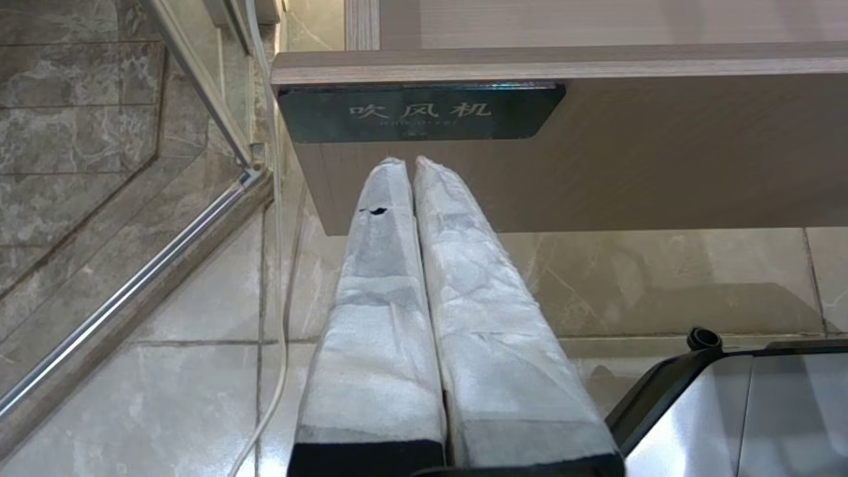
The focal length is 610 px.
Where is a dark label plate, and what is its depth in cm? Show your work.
Location: (494, 110)
Edges: (283, 114), (553, 109)
Size in pixels = sqrt((553 - 283)**2 + (114 - 109)**2) = 270 px
True size ~ 9.7 cm
Depth = focal length * true size / size in pixels = 610 * 9.7 / 270 = 21.9 cm
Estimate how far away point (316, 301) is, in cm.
59.6
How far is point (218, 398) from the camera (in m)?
0.570
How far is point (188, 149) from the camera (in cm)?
61.1
